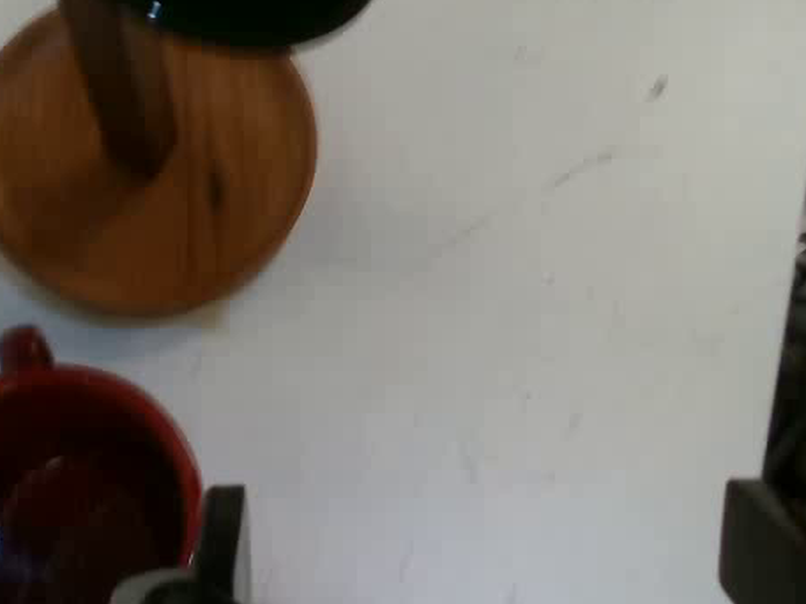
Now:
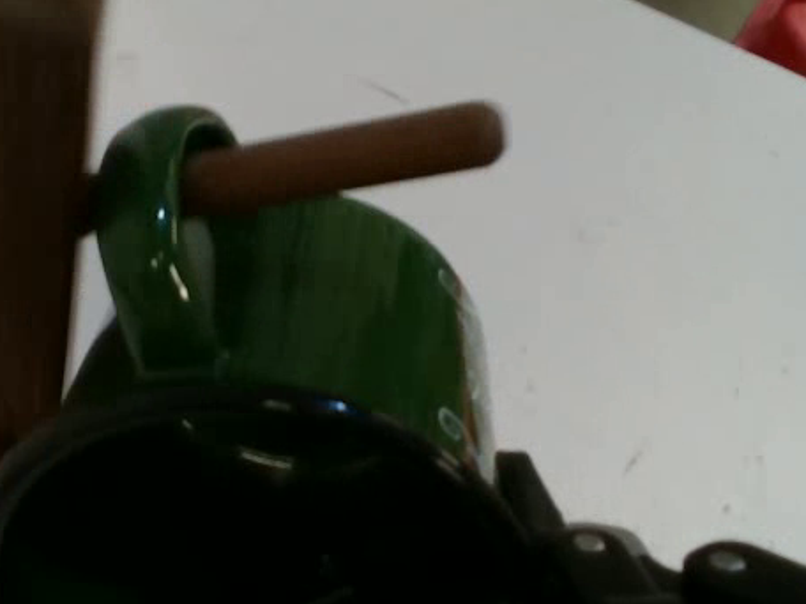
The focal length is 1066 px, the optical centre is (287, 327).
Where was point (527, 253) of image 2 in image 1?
out of view
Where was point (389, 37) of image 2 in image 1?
out of view
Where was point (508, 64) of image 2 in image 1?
out of view
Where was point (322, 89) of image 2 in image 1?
out of view
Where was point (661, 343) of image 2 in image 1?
out of view
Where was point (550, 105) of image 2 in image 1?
out of view
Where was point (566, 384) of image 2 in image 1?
out of view
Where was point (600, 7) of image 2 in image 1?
out of view
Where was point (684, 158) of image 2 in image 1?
out of view
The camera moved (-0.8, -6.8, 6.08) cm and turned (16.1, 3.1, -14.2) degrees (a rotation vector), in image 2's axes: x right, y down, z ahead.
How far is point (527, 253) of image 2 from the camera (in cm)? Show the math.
Same point in image 1: out of view, so can't triangulate
Estimated depth ~ 53.2 cm
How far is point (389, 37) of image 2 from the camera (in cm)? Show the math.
Same point in image 1: out of view, so can't triangulate
Estimated depth ~ 60.7 cm
